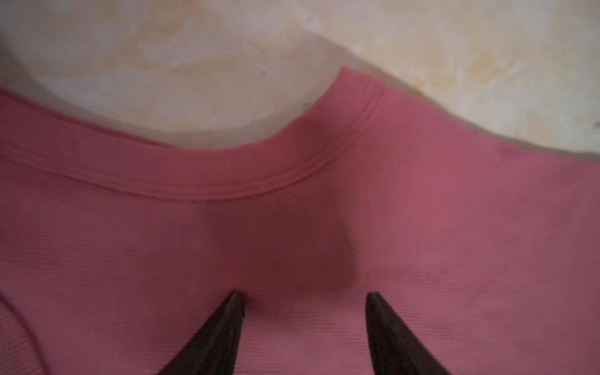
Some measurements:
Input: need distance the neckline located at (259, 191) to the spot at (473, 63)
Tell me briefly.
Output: Roughly 5.5 inches.
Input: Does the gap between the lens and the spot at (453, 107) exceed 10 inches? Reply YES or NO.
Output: NO
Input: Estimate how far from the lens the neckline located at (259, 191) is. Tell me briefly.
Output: Estimated at 3.8 inches.
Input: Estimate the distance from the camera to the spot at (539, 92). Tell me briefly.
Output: 5.2 inches from the camera.
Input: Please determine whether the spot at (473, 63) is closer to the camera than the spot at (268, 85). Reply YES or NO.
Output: NO
